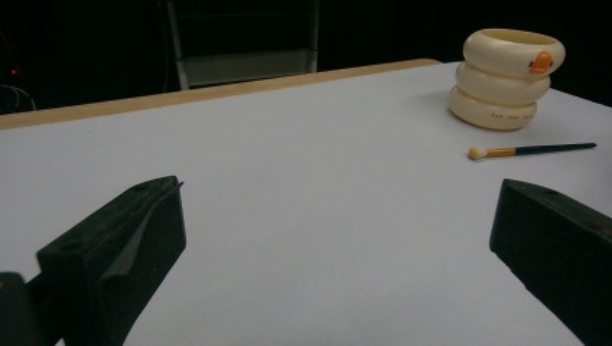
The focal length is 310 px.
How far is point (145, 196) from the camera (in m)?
0.07
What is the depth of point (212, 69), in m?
1.67
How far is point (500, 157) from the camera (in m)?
0.33
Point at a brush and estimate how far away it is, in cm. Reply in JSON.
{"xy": [477, 153], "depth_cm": 32.2}
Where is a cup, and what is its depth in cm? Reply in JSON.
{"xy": [513, 56], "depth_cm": 32.8}
